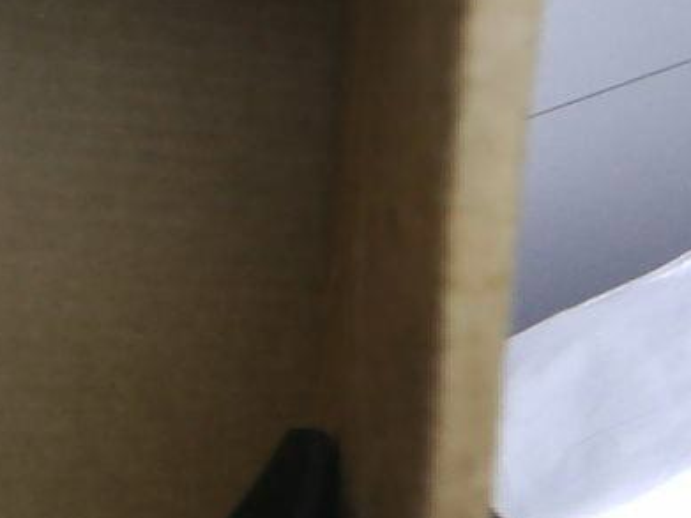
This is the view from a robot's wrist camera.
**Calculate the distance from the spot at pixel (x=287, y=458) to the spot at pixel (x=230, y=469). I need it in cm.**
4.8

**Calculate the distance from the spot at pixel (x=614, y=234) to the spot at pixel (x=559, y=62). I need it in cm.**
8.5

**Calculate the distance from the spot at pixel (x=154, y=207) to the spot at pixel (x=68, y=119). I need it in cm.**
1.9

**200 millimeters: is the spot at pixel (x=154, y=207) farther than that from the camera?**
No.

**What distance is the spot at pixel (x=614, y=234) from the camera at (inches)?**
16.4

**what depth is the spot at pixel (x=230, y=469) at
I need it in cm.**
15.2

